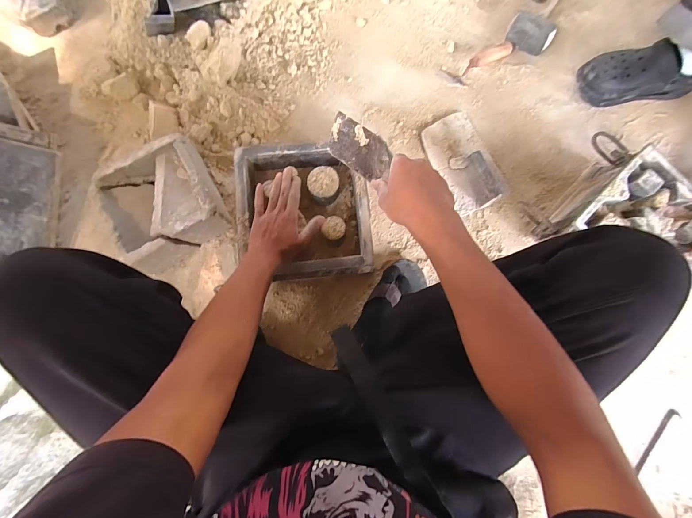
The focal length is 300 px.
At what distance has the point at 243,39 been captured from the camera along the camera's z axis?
0.675 m

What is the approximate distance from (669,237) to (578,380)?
52.1 centimetres

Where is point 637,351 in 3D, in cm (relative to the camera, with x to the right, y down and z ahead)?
(28.6, 9.1, 29.6)

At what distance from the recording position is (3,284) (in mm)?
279

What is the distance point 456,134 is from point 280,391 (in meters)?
0.651

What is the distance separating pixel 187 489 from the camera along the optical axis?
0.679ft

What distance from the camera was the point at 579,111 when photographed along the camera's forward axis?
70.2 cm

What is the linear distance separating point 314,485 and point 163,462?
13.7 cm

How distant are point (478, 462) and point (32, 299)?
49.9 centimetres

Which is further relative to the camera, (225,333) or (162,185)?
(162,185)

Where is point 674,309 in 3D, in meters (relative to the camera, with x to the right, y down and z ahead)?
(0.315, 0.048, 0.289)

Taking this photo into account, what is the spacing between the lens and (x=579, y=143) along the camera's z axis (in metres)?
0.697

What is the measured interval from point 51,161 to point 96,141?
0.116 m

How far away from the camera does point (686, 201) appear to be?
1.821 feet

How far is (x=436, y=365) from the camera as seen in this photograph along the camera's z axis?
360 millimetres

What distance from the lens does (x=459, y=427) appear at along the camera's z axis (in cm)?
34.4

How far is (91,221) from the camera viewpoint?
65.7 cm

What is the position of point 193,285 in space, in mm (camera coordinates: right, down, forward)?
(-327, 57, 645)

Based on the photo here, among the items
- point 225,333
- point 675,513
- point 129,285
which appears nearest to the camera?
point 225,333

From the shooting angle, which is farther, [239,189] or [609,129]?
[609,129]

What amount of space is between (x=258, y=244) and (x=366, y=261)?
18.8 cm

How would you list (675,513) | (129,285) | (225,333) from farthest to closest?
(675,513) > (129,285) > (225,333)

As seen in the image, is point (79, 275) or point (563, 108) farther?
point (563, 108)
